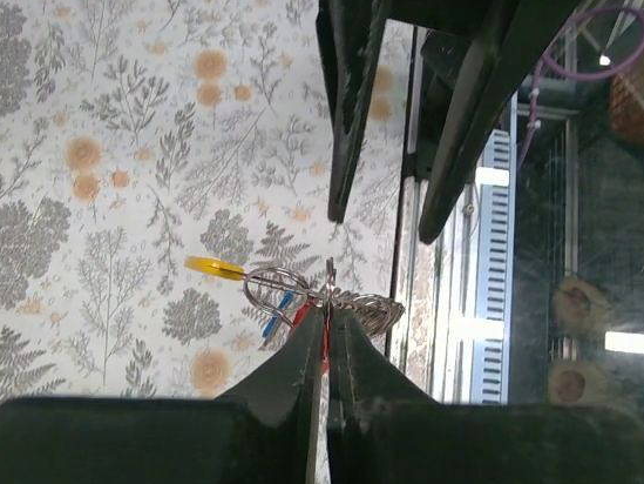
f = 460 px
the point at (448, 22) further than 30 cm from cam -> no
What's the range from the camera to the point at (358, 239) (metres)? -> About 0.511 m from the camera.
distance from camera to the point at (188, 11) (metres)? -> 0.580 m.
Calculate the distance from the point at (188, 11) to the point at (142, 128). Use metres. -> Roughly 0.166 m.
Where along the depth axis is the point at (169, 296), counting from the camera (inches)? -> The camera is 19.4 in from the point at (169, 296).
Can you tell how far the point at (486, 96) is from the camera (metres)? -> Estimated at 0.114 m.
